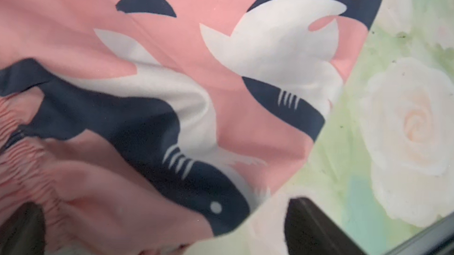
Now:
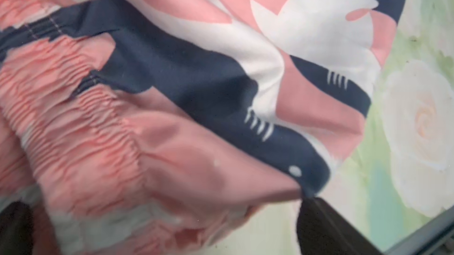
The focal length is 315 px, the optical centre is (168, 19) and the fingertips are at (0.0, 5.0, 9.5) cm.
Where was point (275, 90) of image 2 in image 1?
[209, 122]
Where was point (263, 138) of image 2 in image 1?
[181, 176]
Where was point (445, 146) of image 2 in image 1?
[444, 148]
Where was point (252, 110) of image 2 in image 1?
[176, 148]
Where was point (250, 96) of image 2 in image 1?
[172, 135]
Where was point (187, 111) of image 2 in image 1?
[119, 150]
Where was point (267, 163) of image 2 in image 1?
[180, 203]
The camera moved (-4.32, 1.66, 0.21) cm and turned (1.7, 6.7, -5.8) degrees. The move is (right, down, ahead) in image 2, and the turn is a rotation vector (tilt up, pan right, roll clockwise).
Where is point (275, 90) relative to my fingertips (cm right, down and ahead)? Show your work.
Same point in image 1: (209, 122)
Lens distortion: small
With the camera's turn undone = (209, 122) rotated by (-1.7, -6.7, 5.8) degrees = (161, 134)
Shift in x = 161 - 275 = -114 px
Pixels from centre = 161 - 168 = -7 px
Depth = (focal length × move right - pixels from centre × move ahead) / shift = (315 × (-4.32) - (-7) × 0.21) / (-114) = (-1360.8 - (-1.47)) / (-114) = -1359.33 / (-114) = 11.9 cm
Right of the camera ≈ 4.1 cm
Down from the camera ≈ 2.5 cm
From the fingertips = (right, down, depth) - fingertips = (4.1, 2.5, 11.9) - (0.0, 5.0, 9.5) = (4.1, -2.5, 2.4) cm
Would the fingertips close on that exact spot? no
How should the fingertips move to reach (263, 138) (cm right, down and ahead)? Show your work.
Same point in image 1: (181, 176)
Lens distortion: small
With the camera's turn undone = (181, 176) rotated by (-1.7, -6.7, 5.8) degrees = (127, 187)
Shift in x = 127 - 263 = -136 px
Pixels from centre = 127 - 168 = -41 px
Depth = (focal length × move right - pixels from centre × move ahead) / shift = (315 × (-4.32) - (-41) × 0.21) / (-136) = (-1360.8 - (-8.61)) / (-136) = -1352.19 / (-136) = 9.9 cm
Right of the camera ≈ 3.0 cm
Down from the camera ≈ 3.5 cm
From the fingertips = (right, down, depth) - fingertips = (3.0, 3.5, 9.9) - (0.0, 5.0, 9.5) = (3.0, -1.5, 0.4) cm
Would the fingertips close on that exact spot? maybe
